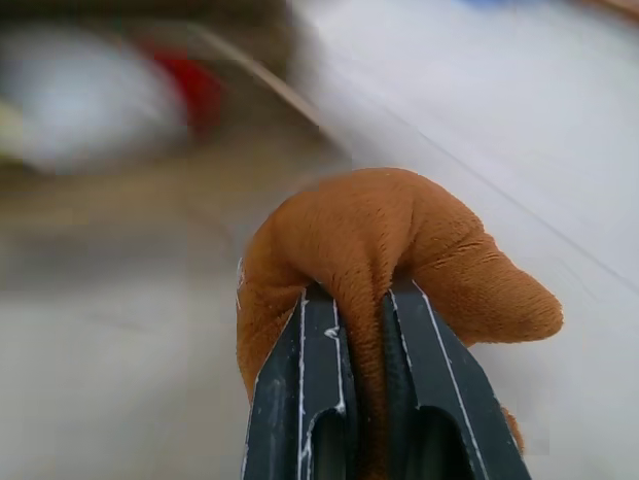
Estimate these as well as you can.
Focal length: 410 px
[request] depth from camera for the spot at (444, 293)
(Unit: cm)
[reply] Around 9.5 cm.
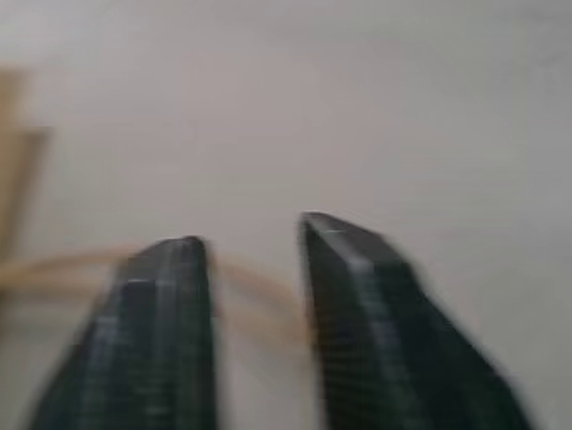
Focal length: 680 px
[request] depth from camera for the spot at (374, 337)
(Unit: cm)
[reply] Around 6.9 cm.
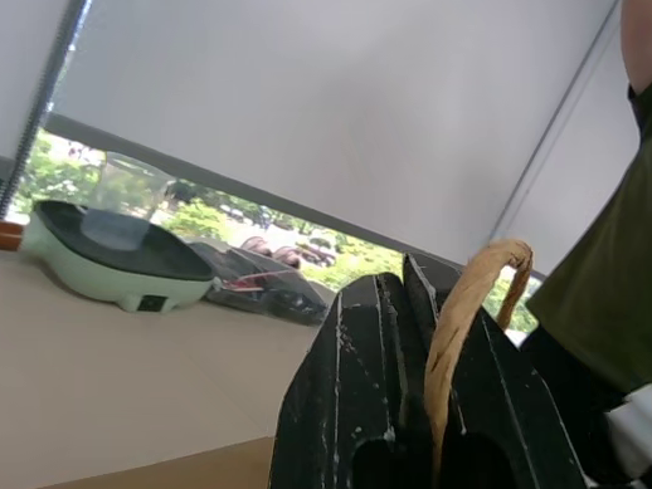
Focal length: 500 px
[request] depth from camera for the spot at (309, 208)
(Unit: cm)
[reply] Around 98.3 cm.
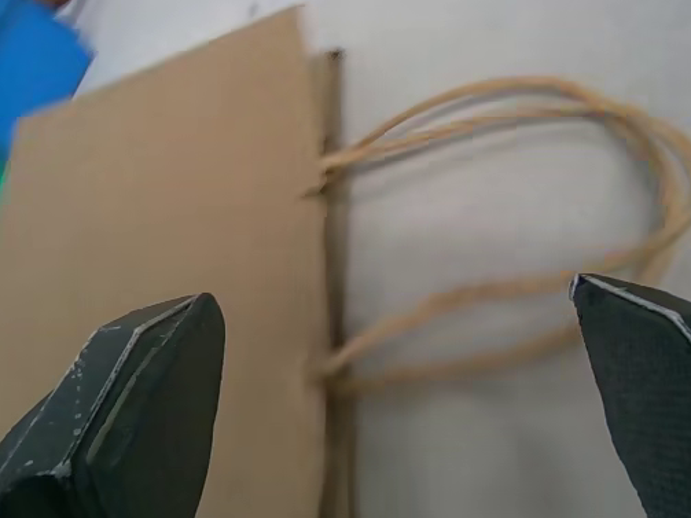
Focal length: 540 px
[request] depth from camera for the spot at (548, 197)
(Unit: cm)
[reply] Around 13.3 cm.
